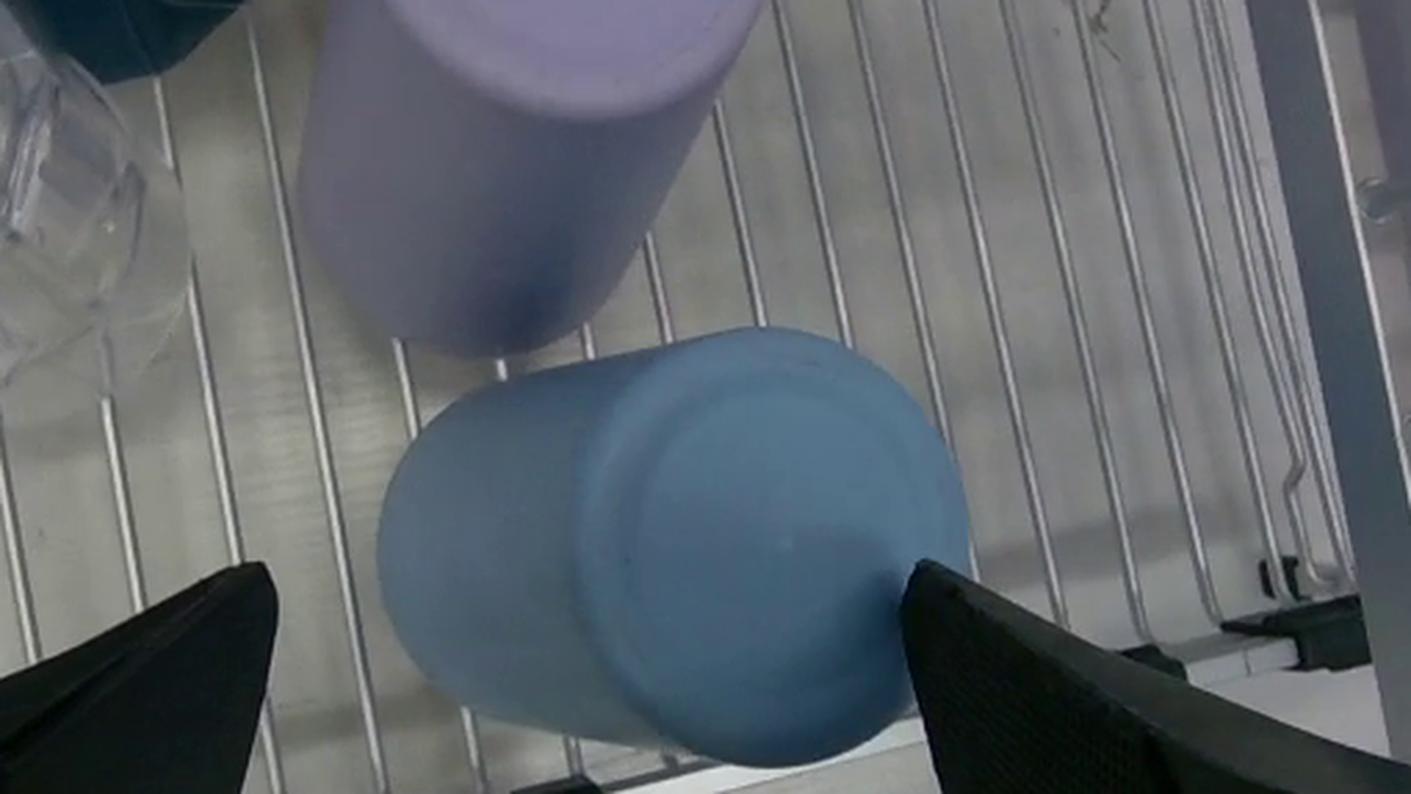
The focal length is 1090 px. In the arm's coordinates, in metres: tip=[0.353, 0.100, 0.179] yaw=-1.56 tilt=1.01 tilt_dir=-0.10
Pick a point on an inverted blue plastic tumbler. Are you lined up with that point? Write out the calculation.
Inverted blue plastic tumbler: pixel (668, 538)
Spot straight below the gripper: (581, 574)
Error right in the image: about 0.010 m
Error up in the image: about 0.005 m
Image right, in the arm's axes = (cos(yaw), sin(yaw)) = (cos(-1.56), sin(-1.56)) = (0.011, -1.000)
Image up, in the arm's axes = (-sin(yaw), cos(yaw)) = (1.000, 0.011)
Move = error right * image right + error up * image up = 0.010 * (0.011, -1.000) + 0.005 * (1.000, 0.011) = (0.005, -0.010) m
Goal = tip + move = (0.353, 0.100) + (0.005, -0.010) = (0.358, 0.090) m
Length of the move = sqrt(0.005^2 + (-0.010)^2) = 0.011 m
Lined up (within 0.02 m)? 0.011 < 0.02, so yes
